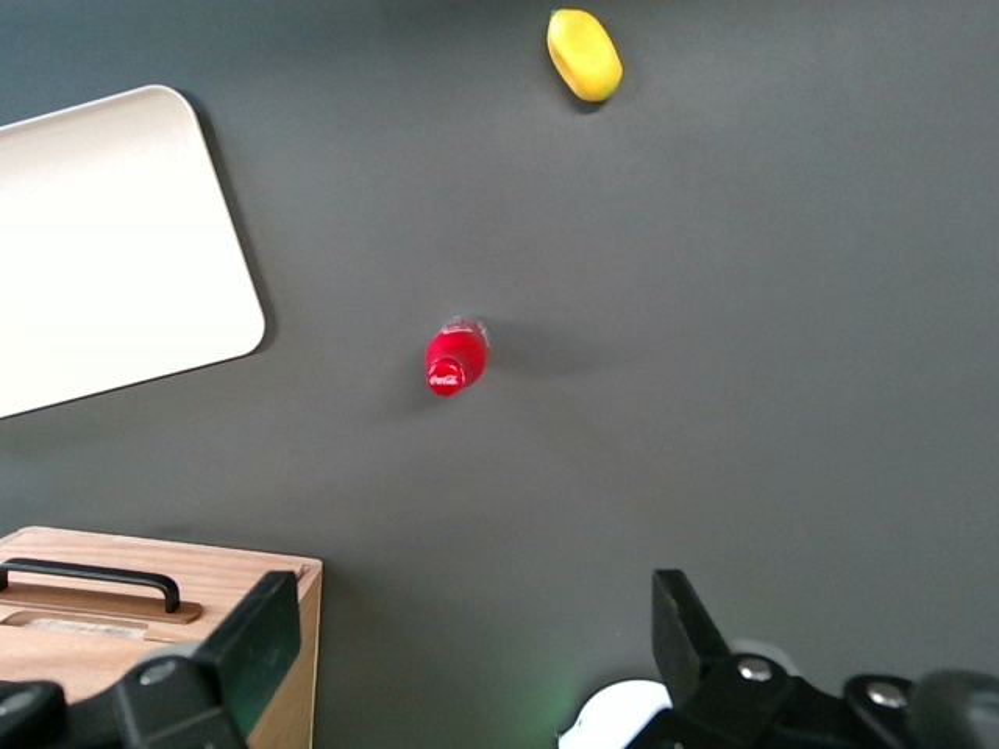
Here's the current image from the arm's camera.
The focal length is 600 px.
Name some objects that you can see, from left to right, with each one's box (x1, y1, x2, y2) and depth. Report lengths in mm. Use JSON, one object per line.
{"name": "white tray", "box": [0, 86, 265, 418], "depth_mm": 585}
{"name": "wooden box", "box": [0, 527, 322, 749], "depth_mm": 498}
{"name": "red Coca-Cola bottle", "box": [425, 317, 489, 396], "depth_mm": 490}
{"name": "yellow mango", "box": [546, 8, 623, 101], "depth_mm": 516}

